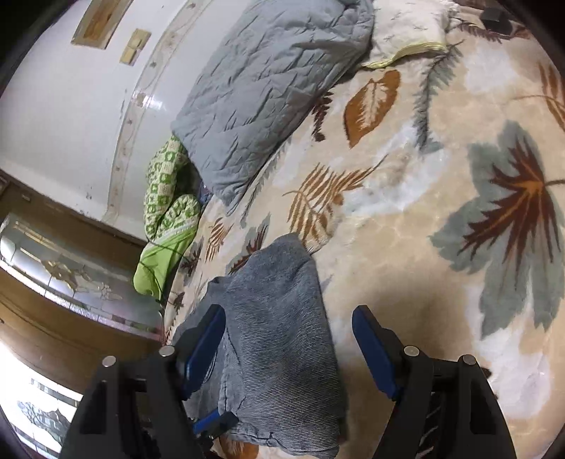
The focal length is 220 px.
> What distance separates pixel [153, 309] from the camera? Answer in a sentence.
Pixel [153, 309] is at a depth of 1054 mm.
> does the point seen at [279, 318] sit closer to the lens than pixel [354, 89] does
(yes/no)
yes
> What distance is there between the point seen at [279, 318] and pixel [153, 309]? Answer in a sentence.
Pixel [153, 309] lies at a distance from the point seen at [279, 318] of about 1187 mm.
> From the camera, how far is pixel [219, 72]? Answer in a sentence.
Pixel [219, 72] lies at roughly 402 mm from the camera.
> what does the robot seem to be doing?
it looks like it's reaching for a piece of cloth on the bed, maybe to pick it up or tidy it.
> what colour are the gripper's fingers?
the gripper's fingers are black.
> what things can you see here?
leaf-print bedding, grey quilted fabric, dark grey cloth, green patterned cloth, black gripper
